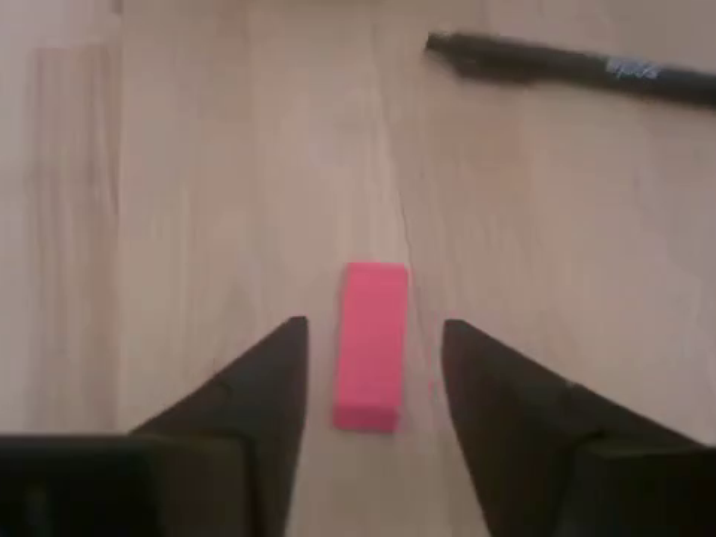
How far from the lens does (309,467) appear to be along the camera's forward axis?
5.43 inches

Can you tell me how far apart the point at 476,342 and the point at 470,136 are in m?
0.103

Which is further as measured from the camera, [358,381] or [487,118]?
[487,118]

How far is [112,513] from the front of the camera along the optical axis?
34 mm

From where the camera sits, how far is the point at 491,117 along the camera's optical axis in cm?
17.6

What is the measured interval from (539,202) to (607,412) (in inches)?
4.45

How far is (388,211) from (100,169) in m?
0.099

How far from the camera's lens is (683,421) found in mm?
150

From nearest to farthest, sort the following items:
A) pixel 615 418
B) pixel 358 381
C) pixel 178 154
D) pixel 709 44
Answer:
pixel 615 418
pixel 358 381
pixel 178 154
pixel 709 44

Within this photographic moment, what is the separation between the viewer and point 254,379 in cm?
7.3

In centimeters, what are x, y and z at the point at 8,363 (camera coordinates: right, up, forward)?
(-10.6, -2.9, 13.9)

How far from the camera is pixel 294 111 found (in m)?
0.171

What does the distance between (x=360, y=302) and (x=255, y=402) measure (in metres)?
0.083

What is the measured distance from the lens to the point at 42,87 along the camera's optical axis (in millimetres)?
167

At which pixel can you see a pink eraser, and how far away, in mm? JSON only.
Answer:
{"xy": [372, 366], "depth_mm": 141}

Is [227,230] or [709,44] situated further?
[709,44]

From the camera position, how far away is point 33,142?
0.161m

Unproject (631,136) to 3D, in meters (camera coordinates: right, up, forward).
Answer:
(0.098, 0.047, 0.178)
